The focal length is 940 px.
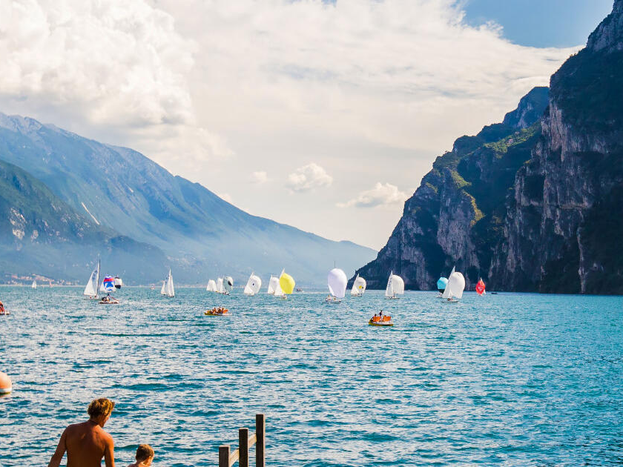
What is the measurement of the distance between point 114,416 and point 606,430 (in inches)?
815

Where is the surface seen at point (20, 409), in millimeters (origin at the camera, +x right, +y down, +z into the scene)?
(-12900, 7904, 44270)

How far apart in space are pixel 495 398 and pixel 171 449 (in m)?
18.6

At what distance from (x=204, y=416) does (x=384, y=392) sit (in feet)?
36.5

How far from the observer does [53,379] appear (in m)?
56.2

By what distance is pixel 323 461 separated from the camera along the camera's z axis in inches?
1267

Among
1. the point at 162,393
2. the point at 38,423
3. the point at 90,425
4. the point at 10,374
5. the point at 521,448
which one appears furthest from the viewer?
the point at 10,374

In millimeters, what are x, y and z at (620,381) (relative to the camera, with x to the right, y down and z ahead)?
(17963, 8654, 53147)

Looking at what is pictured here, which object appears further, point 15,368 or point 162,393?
point 15,368

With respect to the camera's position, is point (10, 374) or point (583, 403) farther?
point (10, 374)

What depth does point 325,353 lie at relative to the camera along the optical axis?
2895 inches

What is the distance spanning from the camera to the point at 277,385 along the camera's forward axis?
5284 centimetres

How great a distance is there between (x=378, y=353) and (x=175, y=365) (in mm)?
16395

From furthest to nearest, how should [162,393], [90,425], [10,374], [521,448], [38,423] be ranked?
[10,374] > [162,393] > [38,423] > [521,448] > [90,425]

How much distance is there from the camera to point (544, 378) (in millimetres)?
55069

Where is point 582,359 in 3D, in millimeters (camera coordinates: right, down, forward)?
(19792, 9283, 67058)

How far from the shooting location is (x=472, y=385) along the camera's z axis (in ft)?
170

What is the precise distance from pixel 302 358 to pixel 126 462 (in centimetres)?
3741

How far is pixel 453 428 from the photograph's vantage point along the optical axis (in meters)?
37.9

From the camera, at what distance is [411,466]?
1226 inches

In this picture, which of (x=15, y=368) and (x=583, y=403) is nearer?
(x=583, y=403)

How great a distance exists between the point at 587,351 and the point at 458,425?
128 ft

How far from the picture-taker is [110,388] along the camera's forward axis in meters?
51.9
